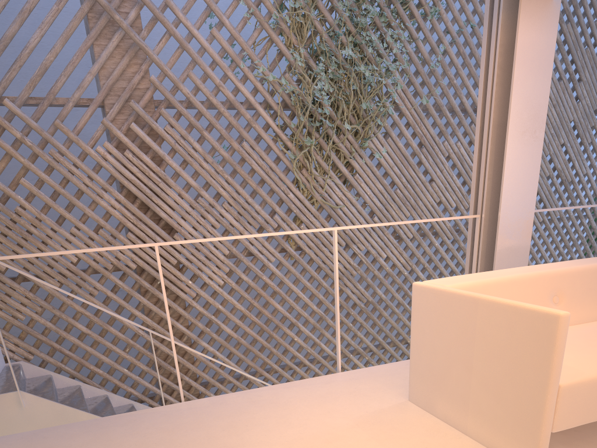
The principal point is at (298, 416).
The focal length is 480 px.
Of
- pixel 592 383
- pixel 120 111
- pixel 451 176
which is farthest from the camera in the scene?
pixel 451 176

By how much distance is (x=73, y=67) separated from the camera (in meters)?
2.25

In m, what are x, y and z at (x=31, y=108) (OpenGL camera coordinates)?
(-1.90, 2.19, -3.40)

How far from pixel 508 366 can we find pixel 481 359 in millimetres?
86

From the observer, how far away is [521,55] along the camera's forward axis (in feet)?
4.76

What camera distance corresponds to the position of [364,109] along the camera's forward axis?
9.70ft

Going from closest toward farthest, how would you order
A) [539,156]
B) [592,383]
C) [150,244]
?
[592,383], [150,244], [539,156]

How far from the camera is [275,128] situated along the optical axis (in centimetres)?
270

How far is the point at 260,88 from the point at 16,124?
1996mm

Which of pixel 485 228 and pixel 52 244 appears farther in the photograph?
pixel 52 244

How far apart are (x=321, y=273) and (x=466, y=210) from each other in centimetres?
148

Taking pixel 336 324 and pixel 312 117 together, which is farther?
pixel 312 117

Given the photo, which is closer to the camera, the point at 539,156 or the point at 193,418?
the point at 193,418

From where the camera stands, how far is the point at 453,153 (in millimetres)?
3279

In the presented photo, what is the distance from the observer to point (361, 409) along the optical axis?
1.41m

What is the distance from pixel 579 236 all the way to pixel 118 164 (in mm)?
3785

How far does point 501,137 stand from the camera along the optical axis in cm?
161

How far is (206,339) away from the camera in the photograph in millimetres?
4448

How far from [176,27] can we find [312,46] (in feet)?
2.49

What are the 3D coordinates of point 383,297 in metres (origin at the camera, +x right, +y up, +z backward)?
(0.60, 0.85, -3.41)

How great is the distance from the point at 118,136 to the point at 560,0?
1924 millimetres

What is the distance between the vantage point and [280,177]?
2.80 metres

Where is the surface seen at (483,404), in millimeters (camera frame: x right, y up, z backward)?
(438, 29, -1135)
